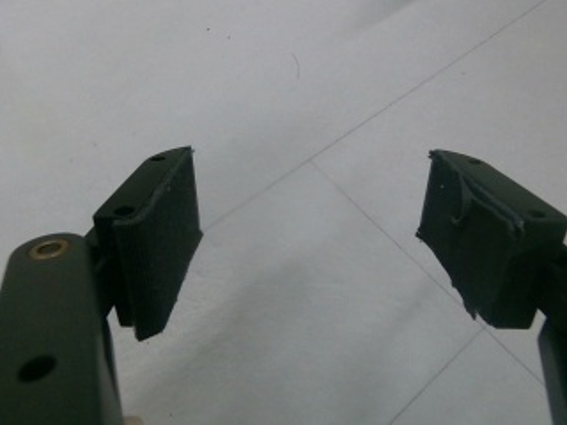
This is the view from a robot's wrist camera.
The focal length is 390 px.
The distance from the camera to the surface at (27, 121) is 184 mm.
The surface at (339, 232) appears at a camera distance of 149 mm.
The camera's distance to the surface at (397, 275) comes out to 139 mm.
